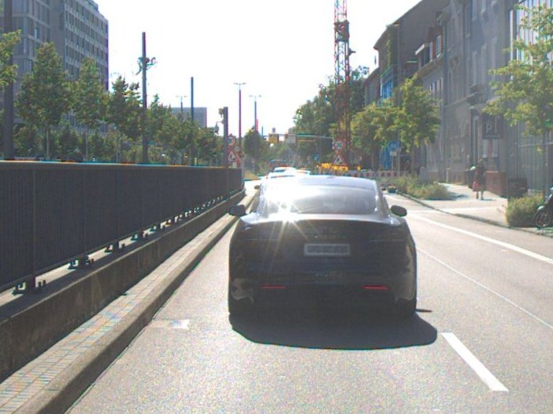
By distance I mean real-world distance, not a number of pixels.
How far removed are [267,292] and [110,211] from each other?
3376mm

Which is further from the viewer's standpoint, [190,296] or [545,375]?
[190,296]

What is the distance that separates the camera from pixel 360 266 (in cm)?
1182

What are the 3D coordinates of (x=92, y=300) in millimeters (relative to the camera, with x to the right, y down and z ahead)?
(-1694, 816, 11483)

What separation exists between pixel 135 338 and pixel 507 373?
3.39m

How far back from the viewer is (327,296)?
11.6 m

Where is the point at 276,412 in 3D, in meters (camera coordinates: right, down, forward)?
(0.00, 1.27, 8.02)

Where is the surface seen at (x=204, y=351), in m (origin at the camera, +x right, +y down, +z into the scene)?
(-0.62, 1.19, 10.68)

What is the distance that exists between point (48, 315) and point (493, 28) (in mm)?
59200

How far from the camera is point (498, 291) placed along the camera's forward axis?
15903 mm

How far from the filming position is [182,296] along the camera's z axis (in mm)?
15205

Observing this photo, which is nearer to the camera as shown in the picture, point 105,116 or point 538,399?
point 538,399

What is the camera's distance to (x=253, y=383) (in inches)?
354

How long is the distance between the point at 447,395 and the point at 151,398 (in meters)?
2.03

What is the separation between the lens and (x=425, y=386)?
8.89 meters

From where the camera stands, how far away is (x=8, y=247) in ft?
29.5

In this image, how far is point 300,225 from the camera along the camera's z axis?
11.8 metres

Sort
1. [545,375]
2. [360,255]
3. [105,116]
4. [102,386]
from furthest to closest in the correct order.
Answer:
1. [105,116]
2. [360,255]
3. [545,375]
4. [102,386]

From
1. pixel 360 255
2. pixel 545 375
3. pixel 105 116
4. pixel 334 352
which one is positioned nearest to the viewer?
pixel 545 375

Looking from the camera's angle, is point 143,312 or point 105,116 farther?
point 105,116

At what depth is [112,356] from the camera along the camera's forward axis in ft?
31.6

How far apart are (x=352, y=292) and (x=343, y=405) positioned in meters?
3.47

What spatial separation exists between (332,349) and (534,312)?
350cm
